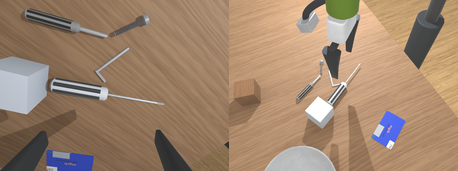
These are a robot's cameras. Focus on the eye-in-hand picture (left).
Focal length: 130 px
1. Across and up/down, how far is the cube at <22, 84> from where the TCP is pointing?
Just 8.7 cm left and 2.2 cm up.
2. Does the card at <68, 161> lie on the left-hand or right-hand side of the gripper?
Left.
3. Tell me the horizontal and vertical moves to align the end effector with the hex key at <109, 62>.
Adjust 0.4 cm right and 3.5 cm up.
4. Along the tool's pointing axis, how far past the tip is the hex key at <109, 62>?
Approximately 9.6 cm.
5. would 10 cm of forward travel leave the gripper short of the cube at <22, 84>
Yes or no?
No
